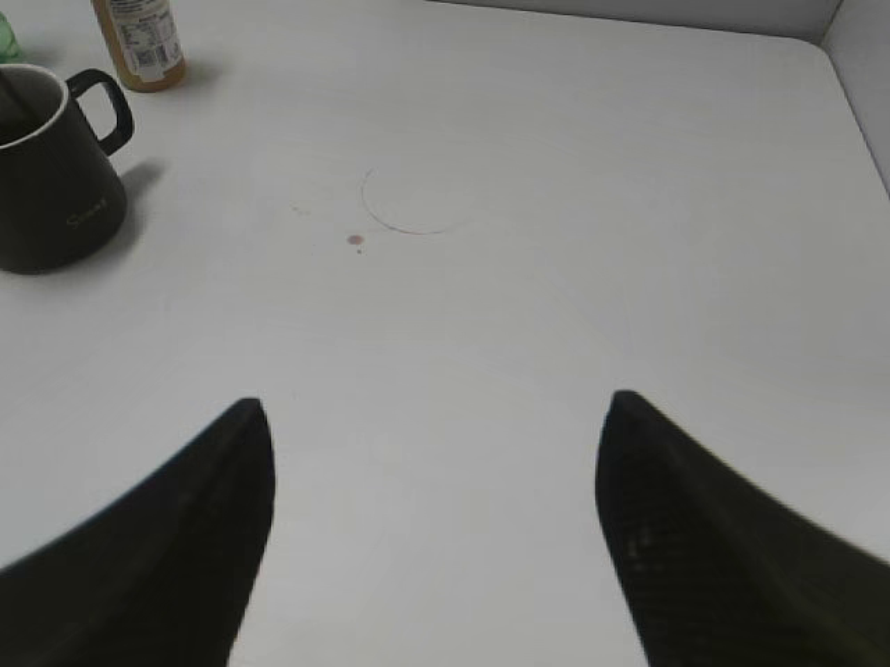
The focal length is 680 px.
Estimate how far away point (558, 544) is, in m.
0.32
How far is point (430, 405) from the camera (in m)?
0.36
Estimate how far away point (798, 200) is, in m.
0.48
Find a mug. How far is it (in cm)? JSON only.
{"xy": [56, 173], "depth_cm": 36.8}
